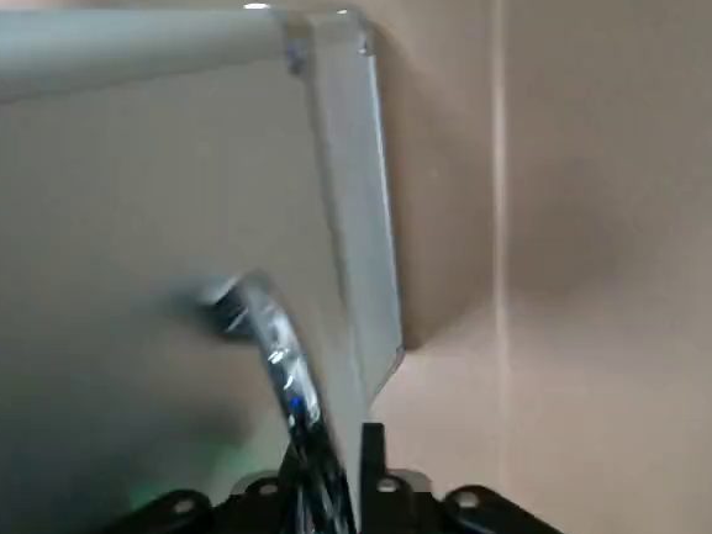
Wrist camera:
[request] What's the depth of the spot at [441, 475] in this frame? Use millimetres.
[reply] I'd say 431 millimetres.
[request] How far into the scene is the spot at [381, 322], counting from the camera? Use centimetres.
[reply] The spot at [381, 322] sits about 33.2 centimetres away.
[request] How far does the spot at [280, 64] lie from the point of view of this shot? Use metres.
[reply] It's about 0.179 metres away.
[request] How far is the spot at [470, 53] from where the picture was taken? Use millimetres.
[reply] Its depth is about 260 millimetres.
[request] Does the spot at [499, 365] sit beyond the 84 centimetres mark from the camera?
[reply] No
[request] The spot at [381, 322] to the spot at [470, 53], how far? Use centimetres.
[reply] My estimate is 17.7 centimetres.
